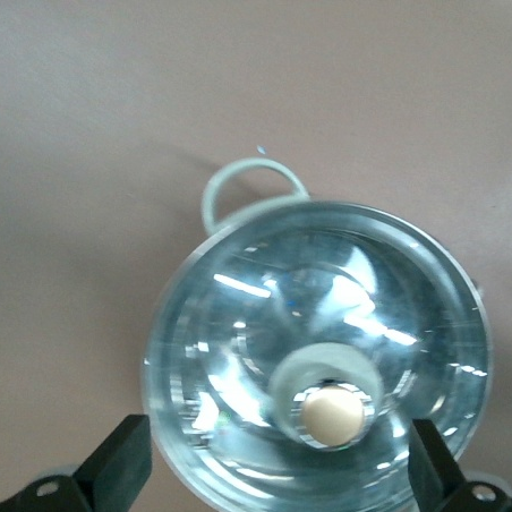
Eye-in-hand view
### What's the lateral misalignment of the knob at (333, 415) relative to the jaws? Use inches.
right: 0.9 inches

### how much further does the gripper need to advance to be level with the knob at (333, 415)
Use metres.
0.070 metres

